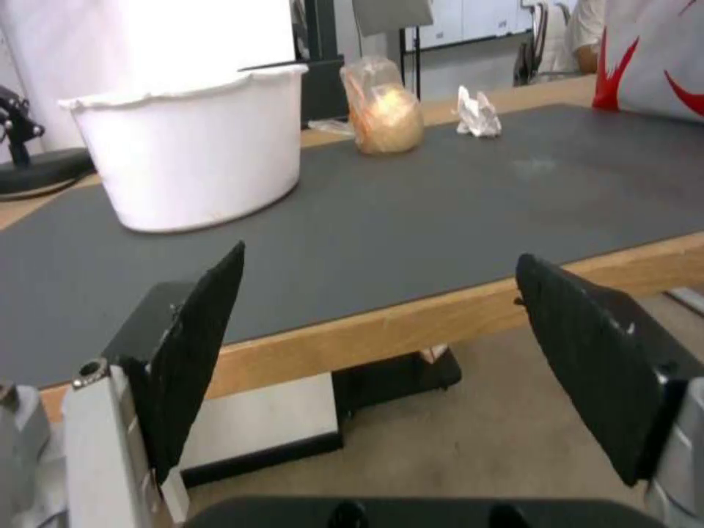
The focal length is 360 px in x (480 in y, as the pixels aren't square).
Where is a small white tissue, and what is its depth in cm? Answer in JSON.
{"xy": [480, 122], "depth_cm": 46.2}
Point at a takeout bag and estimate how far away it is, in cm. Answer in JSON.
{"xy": [651, 59], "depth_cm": 42.7}
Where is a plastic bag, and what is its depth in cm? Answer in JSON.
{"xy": [385, 111], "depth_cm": 43.2}
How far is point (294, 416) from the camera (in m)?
1.118
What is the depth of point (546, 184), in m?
0.315
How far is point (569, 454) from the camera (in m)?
1.048
